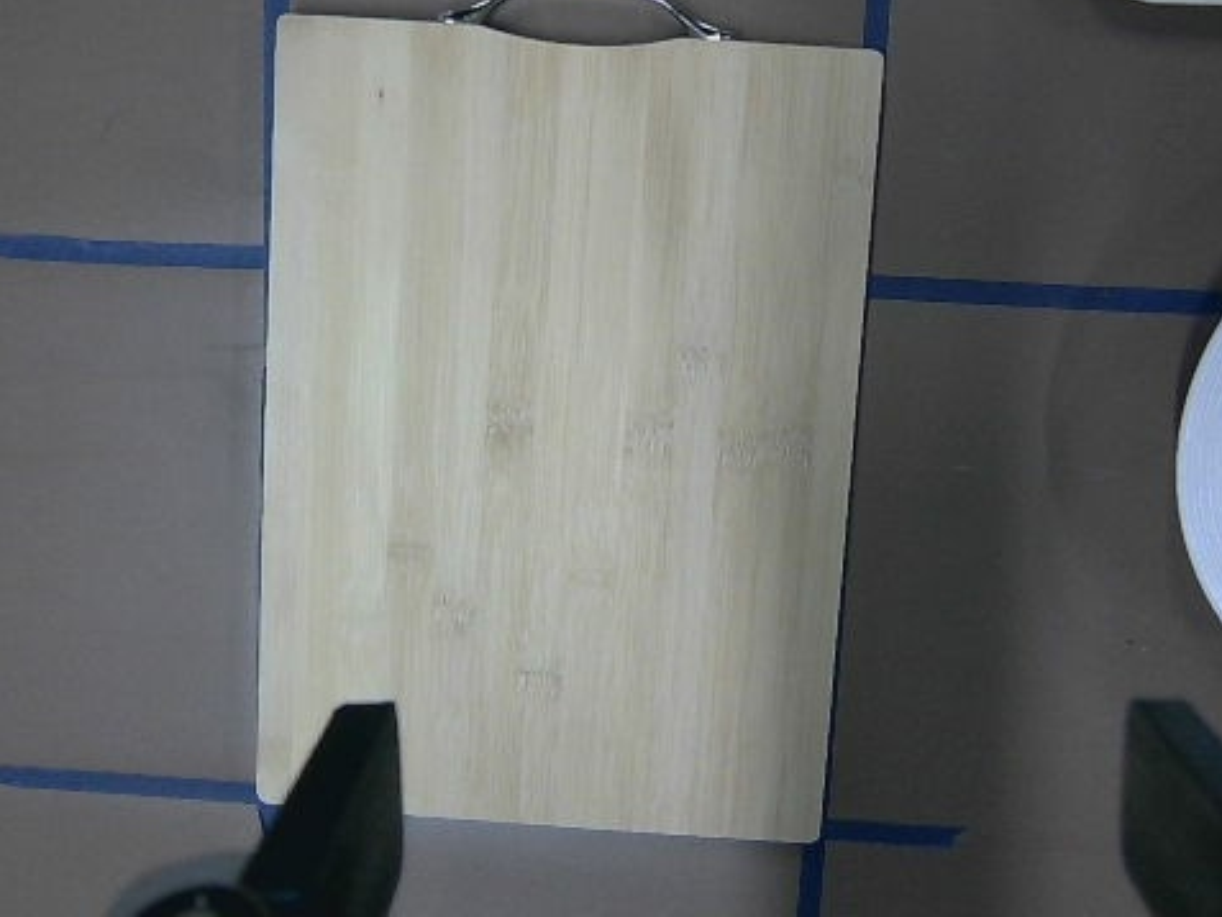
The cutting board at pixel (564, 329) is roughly 0.24 m across.
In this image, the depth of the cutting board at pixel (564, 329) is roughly 0.49 m.
